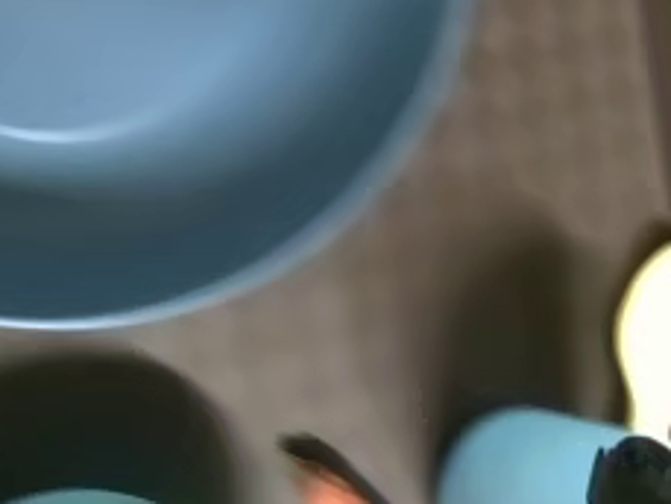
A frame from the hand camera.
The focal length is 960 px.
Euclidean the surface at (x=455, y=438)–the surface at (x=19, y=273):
15.4cm
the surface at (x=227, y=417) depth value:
28.3cm
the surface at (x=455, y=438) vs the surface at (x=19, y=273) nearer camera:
the surface at (x=19, y=273)
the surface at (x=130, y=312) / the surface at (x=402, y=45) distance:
9.7cm
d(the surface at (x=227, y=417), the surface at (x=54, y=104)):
10.3cm
